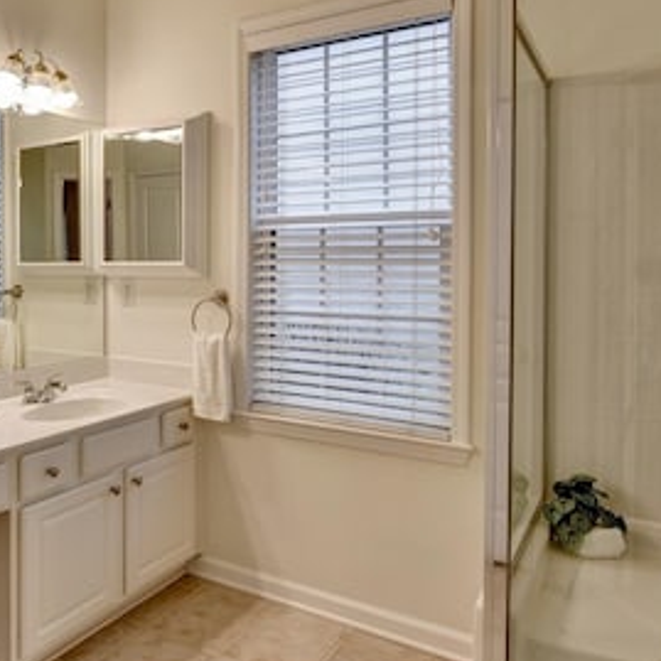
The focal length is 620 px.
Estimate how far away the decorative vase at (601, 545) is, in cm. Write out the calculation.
Edge pixels: (575, 546), (627, 545)
Actual size ~ 14.3 cm
Size in the image = sqrt((627 - 575)**2 + (546 - 545)**2) = 52 px
Distance = focal length * actual size / size in the image = 620 * 14.3 / 52 = 170.5 cm
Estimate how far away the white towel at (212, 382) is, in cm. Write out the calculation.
Edge pixels: (212, 332), (212, 421)
Actual size ~ 35.6 cm
Size in the image = 421 - 332 = 89 px
Distance = focal length * actual size / size in the image = 620 * 35.6 / 89 = 248.0 cm
